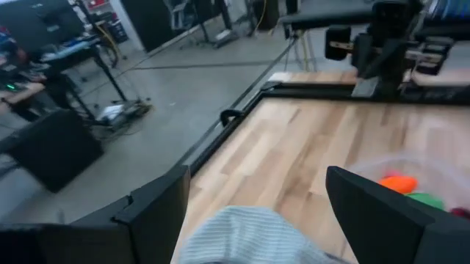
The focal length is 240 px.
**Is the gripper going to be short of the grey cloth located at (247, 235) even after moving 40 cm in the direction it points?**
Nope.

